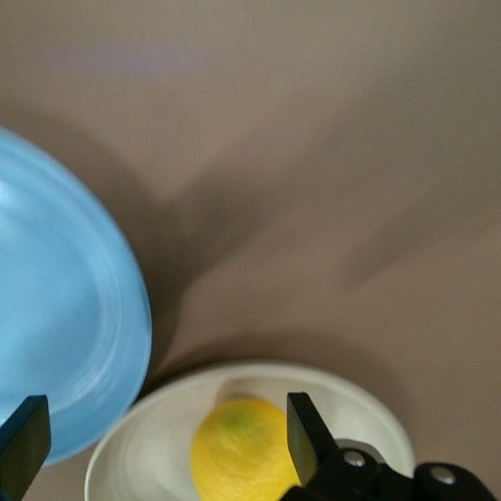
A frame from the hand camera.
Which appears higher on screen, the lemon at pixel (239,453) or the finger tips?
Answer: The finger tips are higher in the 2D image.
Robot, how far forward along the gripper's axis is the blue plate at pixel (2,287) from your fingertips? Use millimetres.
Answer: Looks like 43 millimetres.
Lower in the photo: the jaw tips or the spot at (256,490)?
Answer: The spot at (256,490) is lower in the photo.
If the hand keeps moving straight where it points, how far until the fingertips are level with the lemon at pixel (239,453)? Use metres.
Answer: Looks like 0.043 metres.
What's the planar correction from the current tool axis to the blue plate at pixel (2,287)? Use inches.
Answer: Go 3.4 inches left and 1.5 inches up.
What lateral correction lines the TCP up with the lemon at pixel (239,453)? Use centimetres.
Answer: Maybe 3.4 centimetres right.
